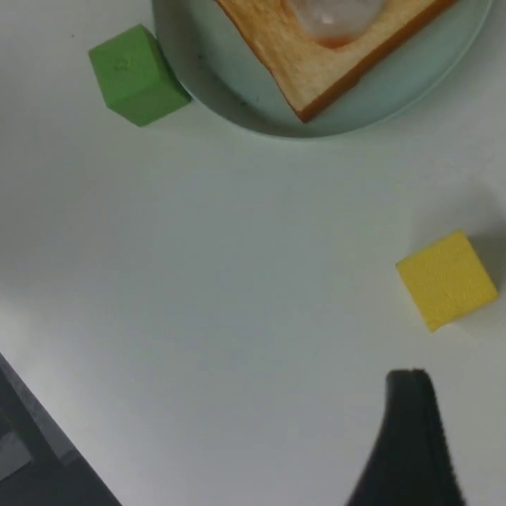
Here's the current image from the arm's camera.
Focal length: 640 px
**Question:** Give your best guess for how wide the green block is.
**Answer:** 38 millimetres

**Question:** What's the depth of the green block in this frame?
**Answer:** 340 millimetres

